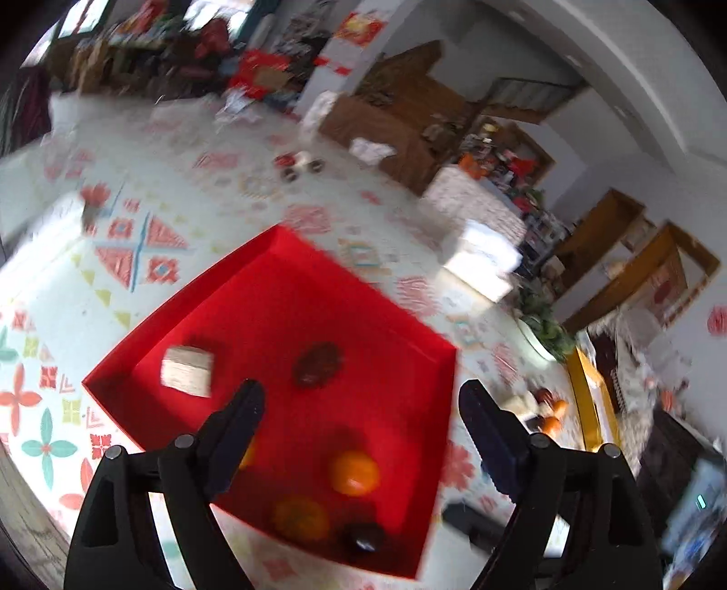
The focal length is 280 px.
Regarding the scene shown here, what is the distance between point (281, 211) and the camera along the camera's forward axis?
0.345 m

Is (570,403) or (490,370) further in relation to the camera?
(570,403)

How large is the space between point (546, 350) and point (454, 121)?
385.2 centimetres

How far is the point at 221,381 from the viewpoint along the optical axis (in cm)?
17.4

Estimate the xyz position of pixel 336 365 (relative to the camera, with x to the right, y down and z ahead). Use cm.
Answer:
(-2.1, 4.6, 21.3)

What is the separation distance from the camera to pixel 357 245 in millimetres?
383

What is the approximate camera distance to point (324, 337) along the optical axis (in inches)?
9.78

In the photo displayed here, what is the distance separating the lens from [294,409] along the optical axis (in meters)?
0.191

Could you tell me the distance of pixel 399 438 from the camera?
21.9 centimetres

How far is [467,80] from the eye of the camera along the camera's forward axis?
128.73 inches

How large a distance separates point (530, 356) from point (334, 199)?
1.538 feet

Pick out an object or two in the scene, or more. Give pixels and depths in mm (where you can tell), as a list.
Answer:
- patterned worktop (91,290)
- dark ridged fruit (317,364): 202 mm
- pale block (187,371): 141 mm

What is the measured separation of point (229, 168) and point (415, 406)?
1.323ft

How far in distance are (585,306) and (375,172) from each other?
2.883 m

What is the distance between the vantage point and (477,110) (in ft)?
8.701

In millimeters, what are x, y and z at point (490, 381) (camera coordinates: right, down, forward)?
(177, 105, 347)

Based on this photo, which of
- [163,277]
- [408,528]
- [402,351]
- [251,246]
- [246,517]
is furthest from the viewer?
[402,351]
